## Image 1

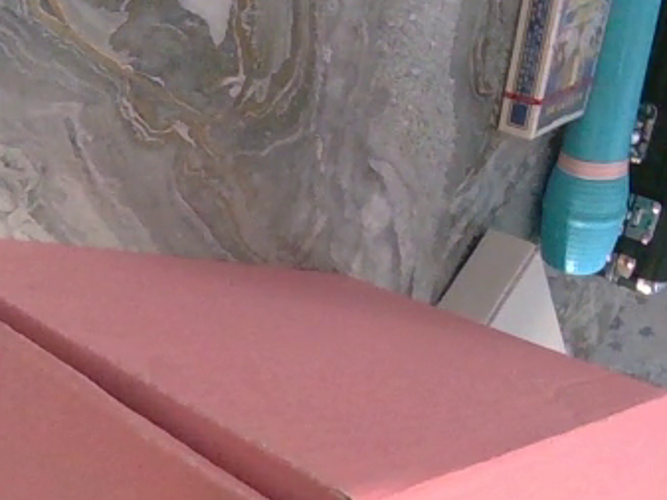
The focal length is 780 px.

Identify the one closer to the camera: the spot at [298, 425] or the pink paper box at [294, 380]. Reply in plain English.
It looks like the spot at [298, 425] is nearer.
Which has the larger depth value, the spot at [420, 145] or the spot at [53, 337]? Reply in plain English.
My answer is the spot at [420, 145].
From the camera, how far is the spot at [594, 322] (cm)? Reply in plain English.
Maybe 67cm.
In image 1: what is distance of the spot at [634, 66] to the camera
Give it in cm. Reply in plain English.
It's about 40cm away.
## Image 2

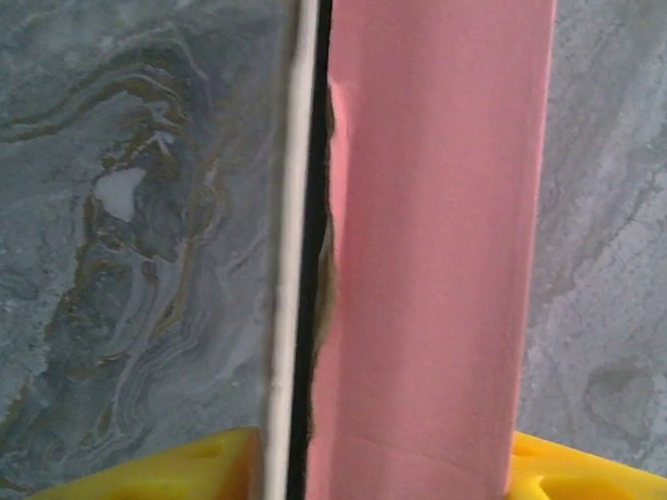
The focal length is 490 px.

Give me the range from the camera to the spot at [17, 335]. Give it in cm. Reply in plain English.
20cm, roughly.
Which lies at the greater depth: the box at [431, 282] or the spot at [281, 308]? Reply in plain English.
It's the spot at [281, 308].
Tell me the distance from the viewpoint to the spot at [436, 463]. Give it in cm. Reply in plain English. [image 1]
12cm from the camera.
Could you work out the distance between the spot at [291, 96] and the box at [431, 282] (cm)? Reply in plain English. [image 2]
15cm or so.
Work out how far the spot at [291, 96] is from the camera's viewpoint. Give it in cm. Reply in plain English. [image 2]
I'd estimate 19cm.
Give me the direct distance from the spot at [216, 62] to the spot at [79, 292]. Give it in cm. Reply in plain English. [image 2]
Somewhere around 11cm.
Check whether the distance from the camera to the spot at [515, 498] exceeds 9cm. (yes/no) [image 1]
Yes.
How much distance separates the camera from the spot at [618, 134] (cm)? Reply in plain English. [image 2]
Somewhere near 19cm.
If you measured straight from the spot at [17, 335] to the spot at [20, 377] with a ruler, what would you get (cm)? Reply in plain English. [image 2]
approx 2cm
